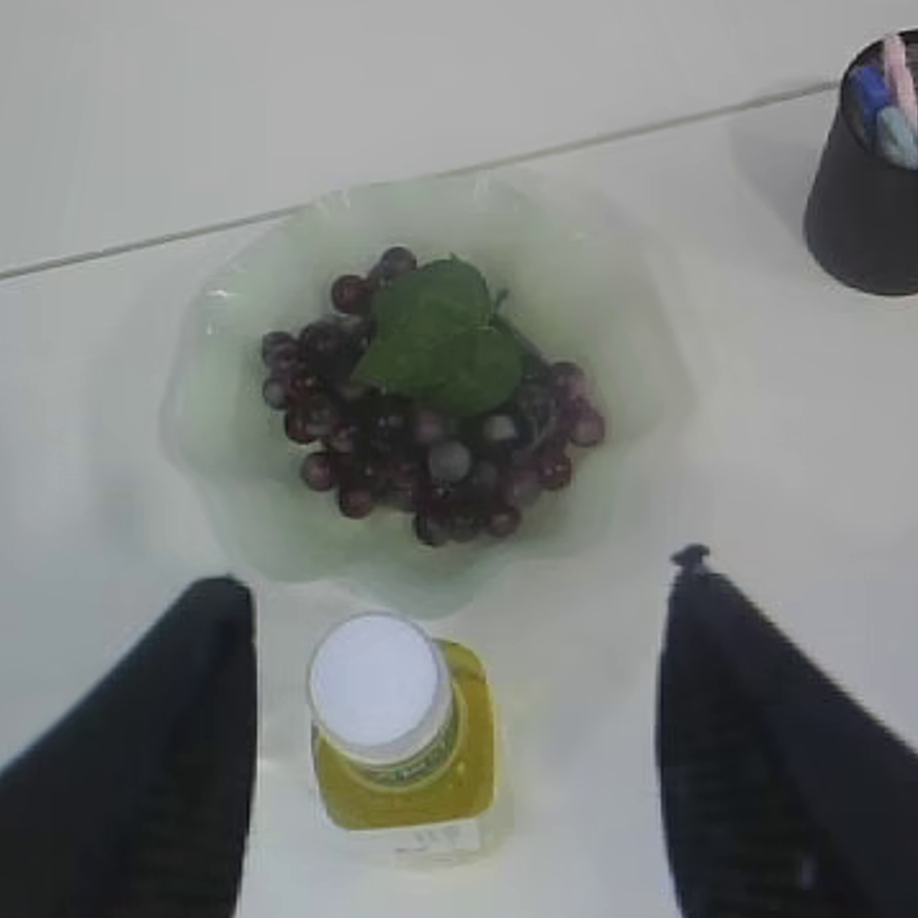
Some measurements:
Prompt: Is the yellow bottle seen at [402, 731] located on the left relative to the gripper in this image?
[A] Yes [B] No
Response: [A] Yes

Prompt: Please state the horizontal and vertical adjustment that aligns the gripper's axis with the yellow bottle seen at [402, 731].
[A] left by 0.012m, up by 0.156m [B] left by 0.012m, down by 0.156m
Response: [B] left by 0.012m, down by 0.156m

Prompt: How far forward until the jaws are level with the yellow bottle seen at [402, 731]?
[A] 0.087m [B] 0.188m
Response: [B] 0.188m

